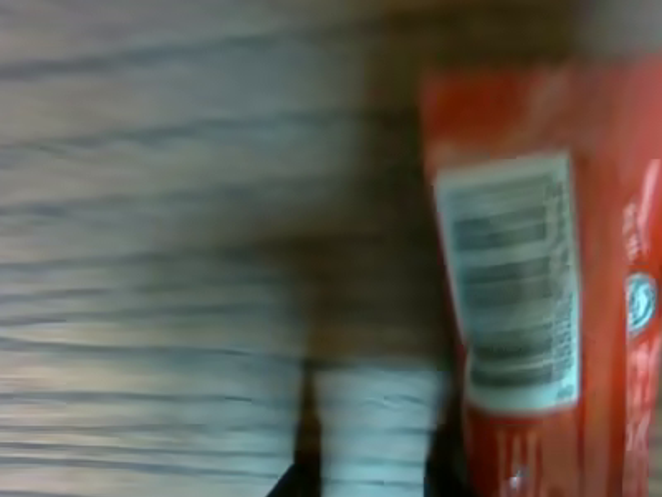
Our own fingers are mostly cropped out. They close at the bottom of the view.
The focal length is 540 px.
1. How far away from the fingertips is the red packet at (566, 299)? Tell me briefly.
About 49 millimetres straight-line.
